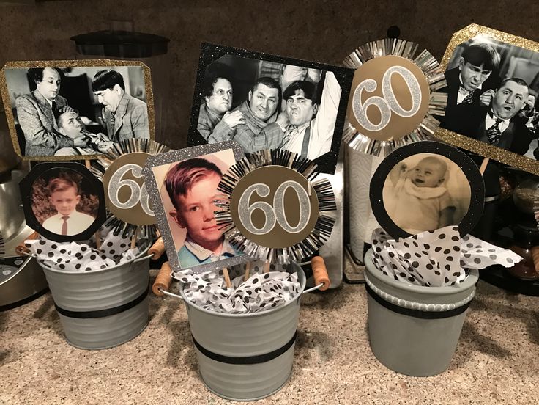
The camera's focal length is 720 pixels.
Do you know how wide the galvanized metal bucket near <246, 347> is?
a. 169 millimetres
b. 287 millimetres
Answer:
a.
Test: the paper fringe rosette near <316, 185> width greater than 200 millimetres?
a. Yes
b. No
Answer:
b.
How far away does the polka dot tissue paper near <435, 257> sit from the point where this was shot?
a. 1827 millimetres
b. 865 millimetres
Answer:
b.
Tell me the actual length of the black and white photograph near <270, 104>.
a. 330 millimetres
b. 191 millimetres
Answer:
b.
